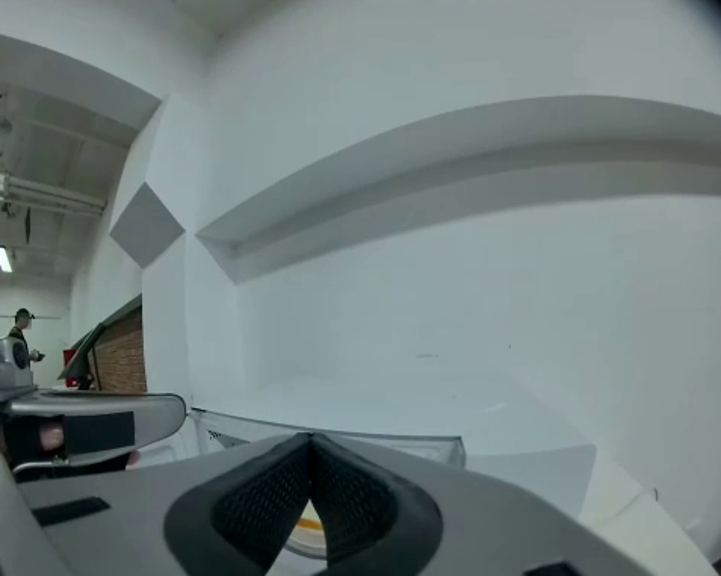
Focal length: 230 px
Prompt: Guess how far the food at x=306, y=526 is from the lens. I need it in cm.
Response: 22.8 cm

Prompt: I need to know which is nearer the camera, the point at x=114, y=272 or the point at x=204, y=266.
Response: the point at x=204, y=266

Prompt: Depth of the point at x=251, y=135 from the viewer, in cm?
Response: 58.6 cm

